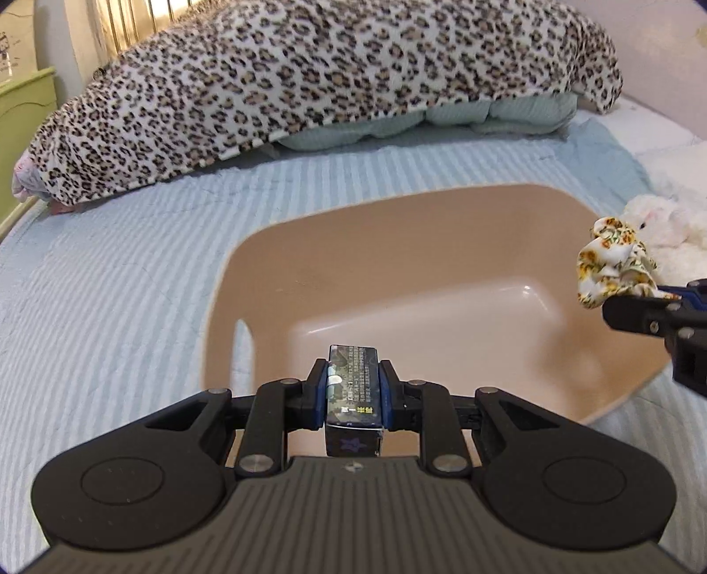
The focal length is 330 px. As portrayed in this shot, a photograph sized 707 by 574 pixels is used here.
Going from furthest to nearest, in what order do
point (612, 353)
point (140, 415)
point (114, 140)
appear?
point (114, 140) → point (140, 415) → point (612, 353)

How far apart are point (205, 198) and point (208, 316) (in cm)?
41.5

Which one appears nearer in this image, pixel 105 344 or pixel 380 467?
pixel 380 467

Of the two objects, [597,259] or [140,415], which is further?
[140,415]

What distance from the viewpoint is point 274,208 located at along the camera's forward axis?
1.549ft

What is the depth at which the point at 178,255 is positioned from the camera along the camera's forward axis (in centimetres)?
41.1

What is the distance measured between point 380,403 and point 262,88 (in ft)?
1.868

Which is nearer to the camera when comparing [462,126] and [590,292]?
[590,292]

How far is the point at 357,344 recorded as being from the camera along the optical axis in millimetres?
299

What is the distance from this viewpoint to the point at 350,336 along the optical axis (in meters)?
0.306

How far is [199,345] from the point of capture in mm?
303

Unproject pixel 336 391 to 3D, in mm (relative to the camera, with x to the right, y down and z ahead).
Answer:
(-6, 37, 112)

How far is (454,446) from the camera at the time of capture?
66 millimetres

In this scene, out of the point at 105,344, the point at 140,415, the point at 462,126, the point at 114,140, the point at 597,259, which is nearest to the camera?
the point at 597,259

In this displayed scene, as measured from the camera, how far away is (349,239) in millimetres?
273

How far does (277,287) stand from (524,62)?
2.020ft

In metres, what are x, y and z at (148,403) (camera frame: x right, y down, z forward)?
(-0.197, 0.111, 0.257)

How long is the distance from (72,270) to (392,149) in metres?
0.629

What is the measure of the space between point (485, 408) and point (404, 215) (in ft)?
0.681

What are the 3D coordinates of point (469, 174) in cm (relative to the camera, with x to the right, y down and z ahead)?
(18.7, -18.4, 49.2)

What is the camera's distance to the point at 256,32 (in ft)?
1.427

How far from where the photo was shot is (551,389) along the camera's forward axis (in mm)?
238

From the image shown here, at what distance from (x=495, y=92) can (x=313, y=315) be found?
21.39 inches
